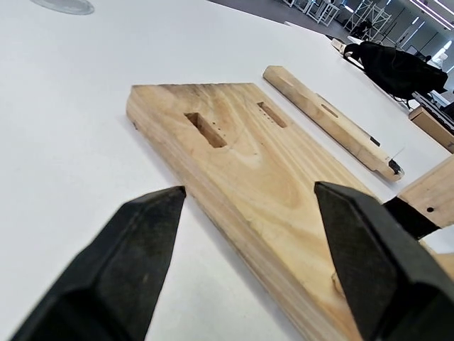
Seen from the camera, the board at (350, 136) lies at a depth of 336 mm.
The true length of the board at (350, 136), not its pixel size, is 279 mm.
